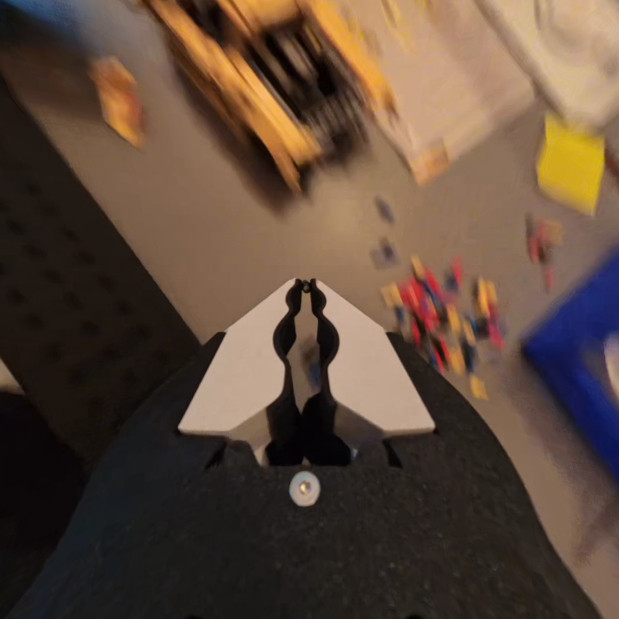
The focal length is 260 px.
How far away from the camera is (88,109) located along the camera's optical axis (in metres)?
0.22

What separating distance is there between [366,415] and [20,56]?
37.3cm

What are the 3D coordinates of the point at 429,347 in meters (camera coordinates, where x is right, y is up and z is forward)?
(0.110, -0.034, 0.238)

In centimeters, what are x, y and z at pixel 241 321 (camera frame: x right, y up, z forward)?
(-2.6, -0.5, 10.2)

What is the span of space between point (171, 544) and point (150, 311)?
0.597 feet

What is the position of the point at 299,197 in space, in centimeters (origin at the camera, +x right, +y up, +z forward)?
(-0.9, 10.3, 23.8)

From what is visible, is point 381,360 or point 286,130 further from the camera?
point 286,130

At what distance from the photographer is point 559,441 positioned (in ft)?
0.82

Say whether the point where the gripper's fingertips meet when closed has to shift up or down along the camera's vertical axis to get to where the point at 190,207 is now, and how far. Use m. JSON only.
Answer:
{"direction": "up", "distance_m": 0.072}

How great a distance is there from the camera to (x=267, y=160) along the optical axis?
0.777 ft

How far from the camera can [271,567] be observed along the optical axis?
0.04 metres

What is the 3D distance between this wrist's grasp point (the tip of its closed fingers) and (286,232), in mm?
99

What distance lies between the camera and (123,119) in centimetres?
21.7

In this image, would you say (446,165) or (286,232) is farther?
(446,165)

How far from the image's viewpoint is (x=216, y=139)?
231 millimetres

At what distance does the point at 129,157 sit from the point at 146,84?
0.229 ft

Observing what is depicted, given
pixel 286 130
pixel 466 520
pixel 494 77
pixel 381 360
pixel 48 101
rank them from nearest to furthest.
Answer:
pixel 466 520
pixel 381 360
pixel 286 130
pixel 48 101
pixel 494 77

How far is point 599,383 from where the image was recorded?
20.5cm

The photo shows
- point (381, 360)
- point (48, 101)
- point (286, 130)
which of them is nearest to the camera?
point (381, 360)

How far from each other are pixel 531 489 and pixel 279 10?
1.452 feet

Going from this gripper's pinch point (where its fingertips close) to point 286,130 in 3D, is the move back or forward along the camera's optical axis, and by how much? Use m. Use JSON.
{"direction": "forward", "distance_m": 0.039}

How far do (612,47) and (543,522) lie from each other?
1.728 ft

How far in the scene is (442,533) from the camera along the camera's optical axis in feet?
0.14

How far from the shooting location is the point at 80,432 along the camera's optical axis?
0.17 metres

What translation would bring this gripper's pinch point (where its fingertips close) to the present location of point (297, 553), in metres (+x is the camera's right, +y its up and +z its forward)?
(-0.001, -0.054, -0.110)

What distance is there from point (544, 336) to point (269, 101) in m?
0.30

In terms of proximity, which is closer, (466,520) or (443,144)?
(466,520)
